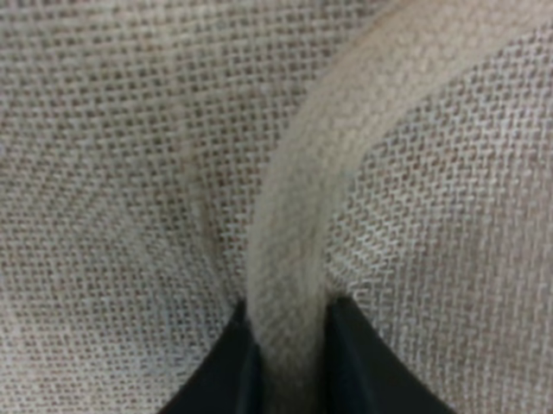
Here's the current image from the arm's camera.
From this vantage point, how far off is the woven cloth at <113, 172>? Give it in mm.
97 millimeters
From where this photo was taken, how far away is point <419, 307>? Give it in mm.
108 millimeters
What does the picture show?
Dark gripper tips on either side of a curved, raised band or fold on beige woven fabric.
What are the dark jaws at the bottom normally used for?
Gripping and holding objects
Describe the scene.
A close-up view shows a beige, coarsely woven cloth with a soft raised fold or band curving from the upper right down to the bottom. Dark gripper tips sit on either side of it at the bottom edge. The image is somewhat blurry, and the cloth fills nearly the whole view.
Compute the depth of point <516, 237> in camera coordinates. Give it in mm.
103 millimeters
